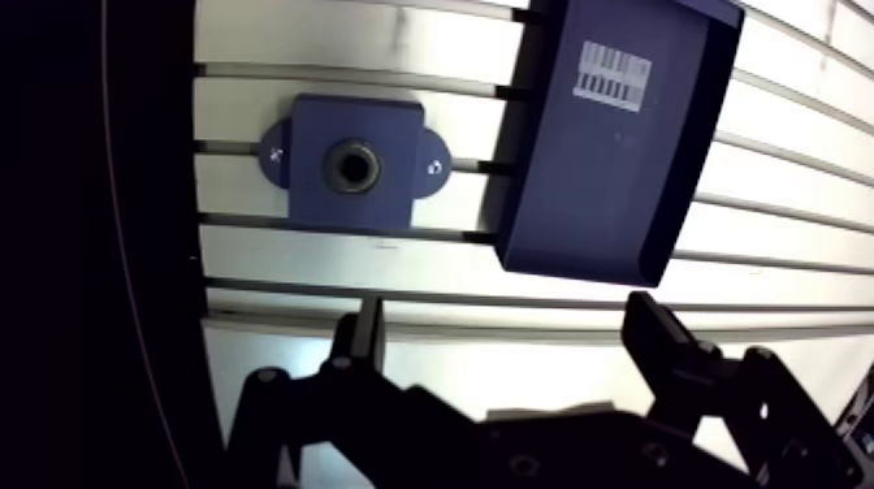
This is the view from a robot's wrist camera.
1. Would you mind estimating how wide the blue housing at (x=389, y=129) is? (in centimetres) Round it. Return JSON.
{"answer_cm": 8}
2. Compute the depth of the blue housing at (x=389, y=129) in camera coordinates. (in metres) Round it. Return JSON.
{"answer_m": 0.28}
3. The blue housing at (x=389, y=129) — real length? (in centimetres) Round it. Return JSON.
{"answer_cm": 12}
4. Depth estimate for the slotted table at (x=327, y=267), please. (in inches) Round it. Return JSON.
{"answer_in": 13}
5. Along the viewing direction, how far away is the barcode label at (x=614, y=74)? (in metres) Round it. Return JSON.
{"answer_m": 0.28}
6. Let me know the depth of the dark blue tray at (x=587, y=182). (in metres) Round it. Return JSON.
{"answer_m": 0.32}
